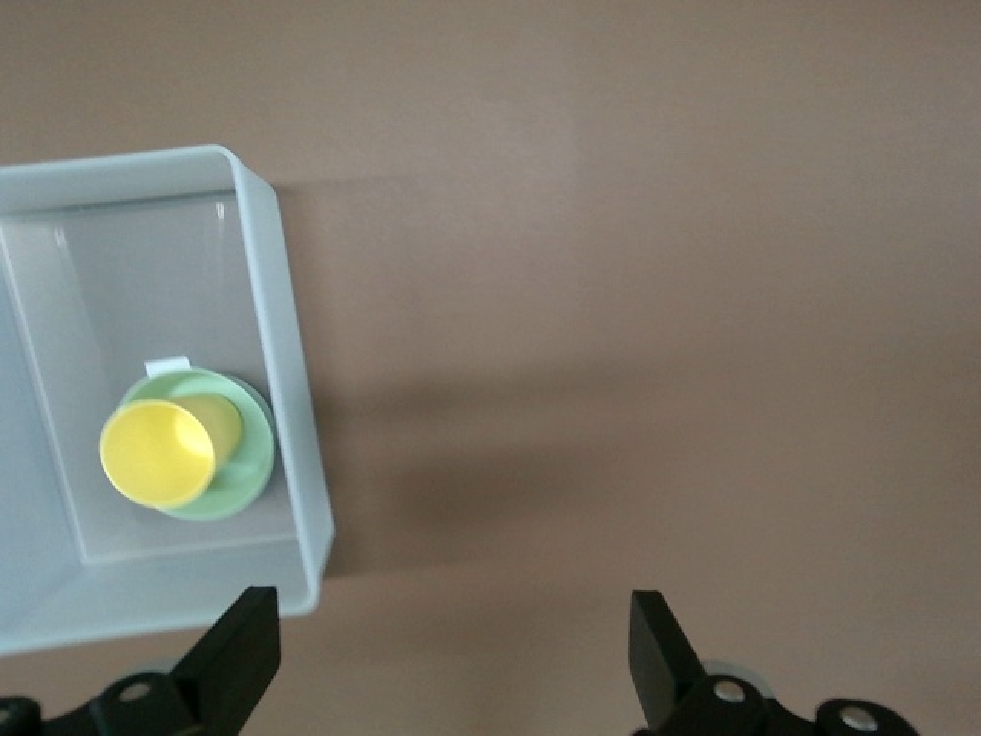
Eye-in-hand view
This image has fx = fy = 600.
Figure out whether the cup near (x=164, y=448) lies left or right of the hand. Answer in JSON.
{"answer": "left"}
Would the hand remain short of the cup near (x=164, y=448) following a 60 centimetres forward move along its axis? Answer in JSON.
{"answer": false}
